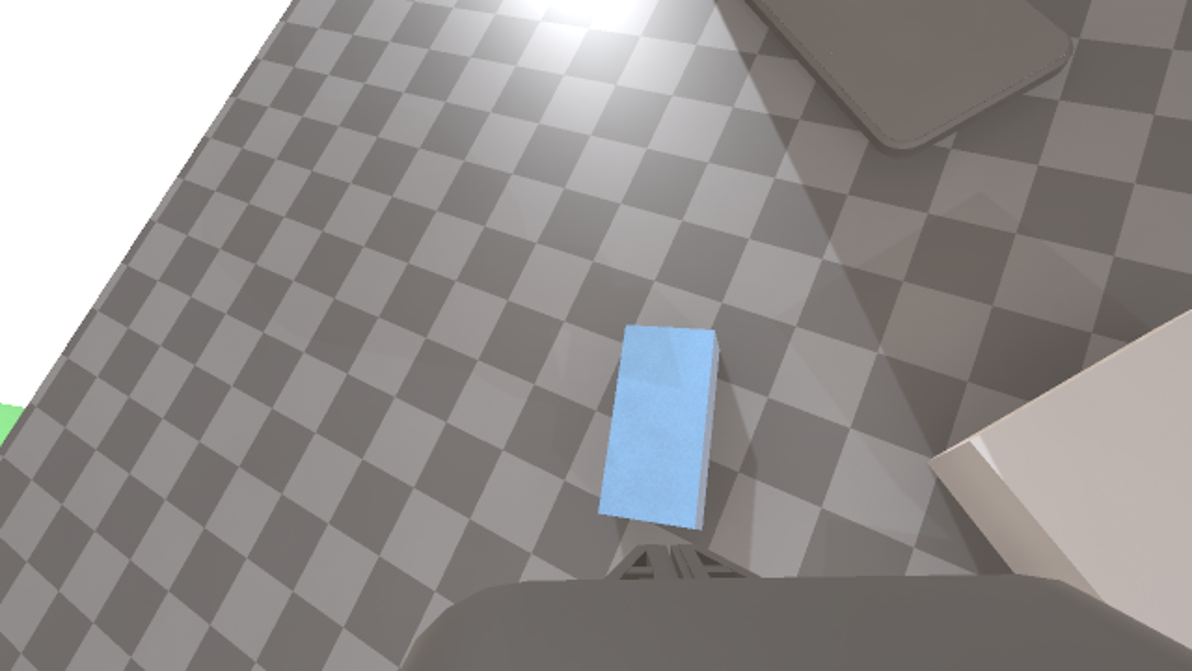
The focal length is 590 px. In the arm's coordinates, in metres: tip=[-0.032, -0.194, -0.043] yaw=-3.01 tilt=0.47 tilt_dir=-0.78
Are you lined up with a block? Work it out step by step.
Block: pixel (662, 425)
Where the gripper would land: (690, 551)
Gap right in the picture: about -0.004 m
Gap up in the picture: about 0.036 m
Picture right, in the arm's axes = (cos(yaw), sin(yaw)) = (cos(-3.01), sin(-3.01)) = (-0.991, -0.131)
Picture up, in the arm's axes = (-sin(yaw), cos(yaw)) = (0.131, -0.991)
Move = gap right * picture right + gap up * picture up = -0.004 * (-0.991, -0.131) + 0.036 * (0.131, -0.991) = (0.009, -0.035) m
New position = tip + move = (-0.032, -0.194) + (0.009, -0.035) = (-0.023, -0.229) m
Distance to move = sqrt(0.009^2 + (-0.035)^2) = 0.036 m
Lined up (within 0.02 m)? 0.036 >= 0.02, so no
